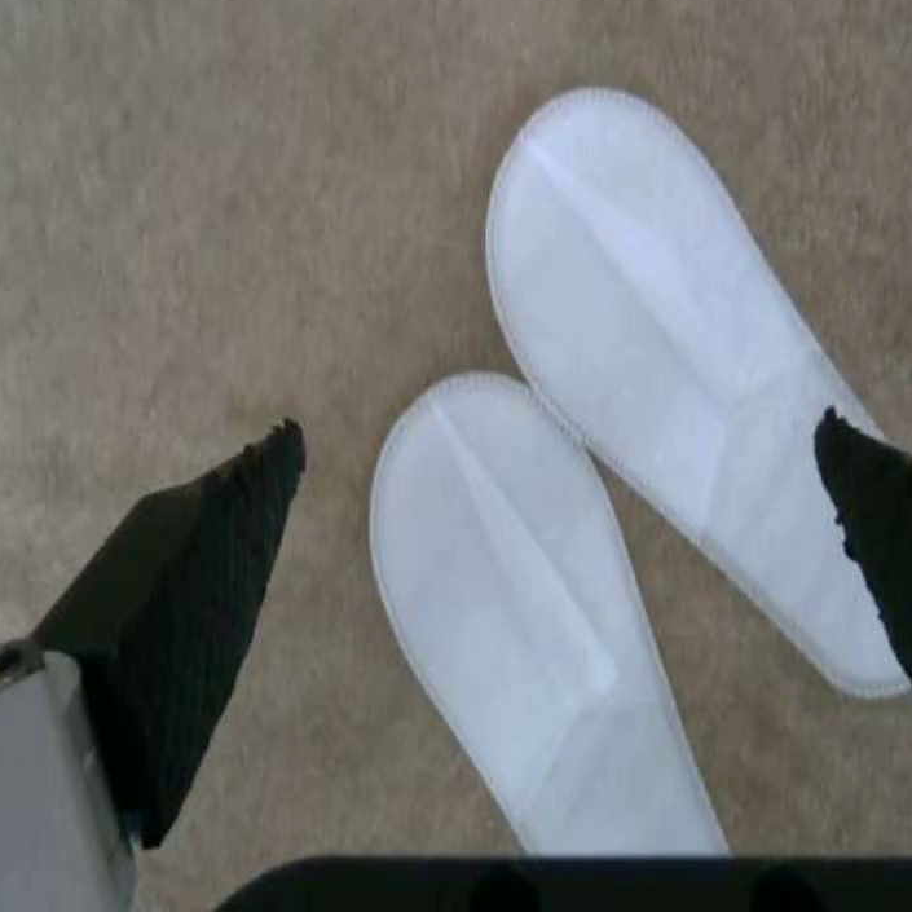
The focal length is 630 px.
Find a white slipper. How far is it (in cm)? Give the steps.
Location: (651, 325)
Edges: (614, 467), (815, 340)
Span in the image = √((815 − 614)² + (467 − 340)²) = 238 px
Actual span ≈ 11.1 cm
Depth = focal length × actual span ÷ span in the image = 630 × 11.1 ÷ 238 = 29.4 cm
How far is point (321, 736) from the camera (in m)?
0.313
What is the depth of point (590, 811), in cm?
32.2
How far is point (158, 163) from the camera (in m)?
0.283
